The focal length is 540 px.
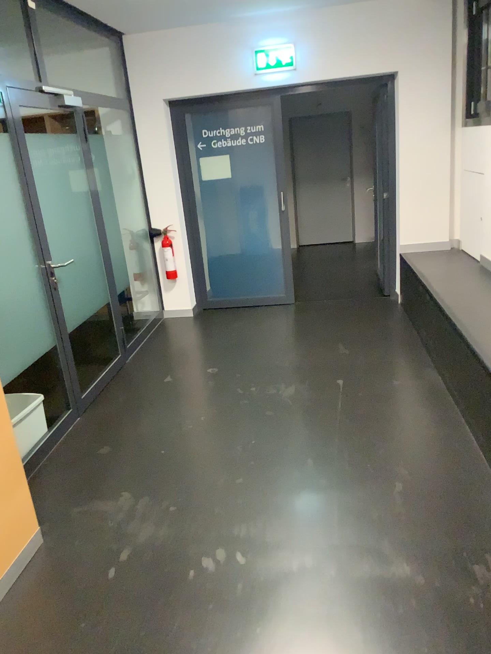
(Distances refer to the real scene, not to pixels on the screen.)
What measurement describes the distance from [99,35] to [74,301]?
232cm

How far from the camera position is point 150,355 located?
14.8 ft

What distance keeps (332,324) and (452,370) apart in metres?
1.64

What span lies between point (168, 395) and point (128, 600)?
1.80m

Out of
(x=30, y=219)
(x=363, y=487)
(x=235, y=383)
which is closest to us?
(x=363, y=487)

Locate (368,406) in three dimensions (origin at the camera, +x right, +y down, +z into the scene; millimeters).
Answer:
(750, 523, 3283)

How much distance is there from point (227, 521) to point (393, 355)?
2.07 metres

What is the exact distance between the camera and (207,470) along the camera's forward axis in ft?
9.23

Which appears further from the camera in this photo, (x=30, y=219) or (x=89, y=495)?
(x=30, y=219)

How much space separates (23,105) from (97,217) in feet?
3.75

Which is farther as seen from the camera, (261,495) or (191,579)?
(261,495)

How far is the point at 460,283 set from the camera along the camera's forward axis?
3.90m

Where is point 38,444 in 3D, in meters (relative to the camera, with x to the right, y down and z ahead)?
(-1.15, 0.70, 3.03)

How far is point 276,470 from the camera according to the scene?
2752mm

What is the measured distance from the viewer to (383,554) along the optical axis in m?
2.12

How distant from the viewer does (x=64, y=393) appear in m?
3.49

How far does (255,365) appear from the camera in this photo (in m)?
4.10

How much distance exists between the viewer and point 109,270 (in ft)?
14.0

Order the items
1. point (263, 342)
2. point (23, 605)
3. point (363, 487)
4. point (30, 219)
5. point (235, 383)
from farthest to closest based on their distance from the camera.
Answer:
point (263, 342) → point (235, 383) → point (30, 219) → point (363, 487) → point (23, 605)

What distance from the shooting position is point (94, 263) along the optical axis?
4.06 m

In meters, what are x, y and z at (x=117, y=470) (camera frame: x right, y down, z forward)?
(-0.68, 0.80, 2.89)

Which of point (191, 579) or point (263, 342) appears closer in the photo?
point (191, 579)

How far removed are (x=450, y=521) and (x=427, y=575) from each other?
34cm
